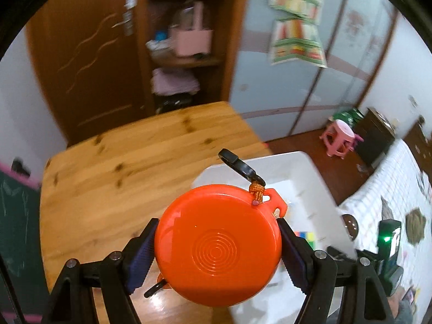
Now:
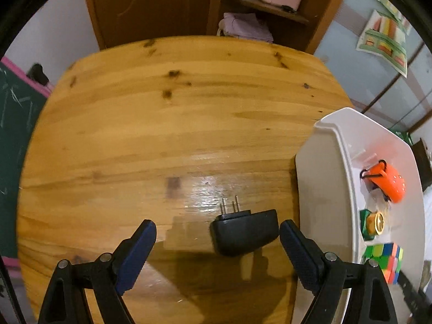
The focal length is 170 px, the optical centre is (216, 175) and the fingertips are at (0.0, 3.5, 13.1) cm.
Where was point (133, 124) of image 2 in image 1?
[105, 207]
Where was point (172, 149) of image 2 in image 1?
[130, 217]
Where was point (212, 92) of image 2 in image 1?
[145, 175]
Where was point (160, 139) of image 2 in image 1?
[123, 213]
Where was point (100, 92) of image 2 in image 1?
[76, 188]
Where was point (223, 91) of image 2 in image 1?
[151, 172]
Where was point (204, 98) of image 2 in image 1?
[141, 181]
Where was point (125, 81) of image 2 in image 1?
[91, 178]
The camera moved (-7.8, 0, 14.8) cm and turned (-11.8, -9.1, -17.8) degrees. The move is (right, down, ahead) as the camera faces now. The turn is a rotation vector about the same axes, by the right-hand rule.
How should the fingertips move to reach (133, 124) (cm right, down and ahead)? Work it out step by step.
Match in image 1: (105, 207)
Lens distortion: too large to triangulate
Estimated depth ≈ 18.3 cm
Right of the camera ≈ -10.0 cm
Down from the camera ≈ -6.2 cm
From the fingertips = (right, down, depth) - fingertips = (-10.0, -6.2, 18.3) - (0.0, 3.5, 13.1) = (-10.0, -9.7, 5.2) cm
Would closing now pinch that exact spot? no
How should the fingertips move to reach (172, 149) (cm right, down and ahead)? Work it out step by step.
Match in image 1: (130, 217)
Lens distortion: too large to triangulate
Estimated depth ≈ 17.7 cm
Right of the camera ≈ -4.7 cm
Down from the camera ≈ -2.8 cm
From the fingertips = (right, down, depth) - fingertips = (-4.7, -2.8, 17.7) - (0.0, 3.5, 13.1) = (-4.7, -6.3, 4.6) cm
Would closing now pinch that exact spot? no
